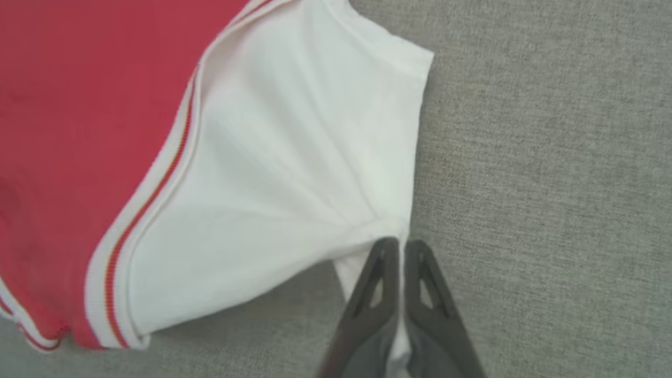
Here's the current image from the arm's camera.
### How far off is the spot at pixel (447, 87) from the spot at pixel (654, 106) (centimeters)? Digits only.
7.7

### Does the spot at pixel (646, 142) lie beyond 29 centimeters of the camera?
nope

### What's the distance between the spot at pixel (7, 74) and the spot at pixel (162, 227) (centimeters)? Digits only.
12.2

